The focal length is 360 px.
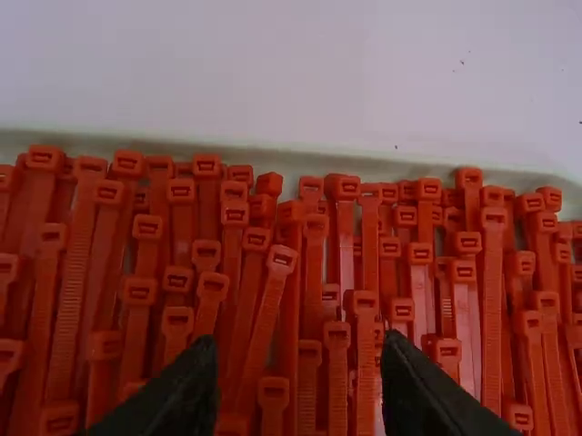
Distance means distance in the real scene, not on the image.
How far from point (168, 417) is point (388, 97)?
15.0 centimetres

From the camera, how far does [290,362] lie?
0.113 meters

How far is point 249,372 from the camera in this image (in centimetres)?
11.0

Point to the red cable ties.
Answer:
(272, 262)

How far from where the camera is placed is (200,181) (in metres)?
0.124

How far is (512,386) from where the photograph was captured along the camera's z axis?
0.127 metres

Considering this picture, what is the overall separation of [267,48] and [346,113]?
4.4 cm

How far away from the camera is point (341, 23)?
0.546 ft

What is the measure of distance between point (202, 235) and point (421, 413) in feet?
0.272

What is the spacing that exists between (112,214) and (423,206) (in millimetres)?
111

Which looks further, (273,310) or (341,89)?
(341,89)

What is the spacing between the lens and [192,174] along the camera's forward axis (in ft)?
0.415

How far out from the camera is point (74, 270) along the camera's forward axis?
0.353 ft

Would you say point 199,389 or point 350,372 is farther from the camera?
point 350,372

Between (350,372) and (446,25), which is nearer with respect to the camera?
(350,372)

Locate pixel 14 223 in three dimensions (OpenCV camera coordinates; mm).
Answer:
(-89, 1, 110)

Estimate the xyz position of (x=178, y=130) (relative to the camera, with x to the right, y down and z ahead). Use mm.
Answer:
(-46, -35, 135)

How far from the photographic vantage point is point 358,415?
113mm
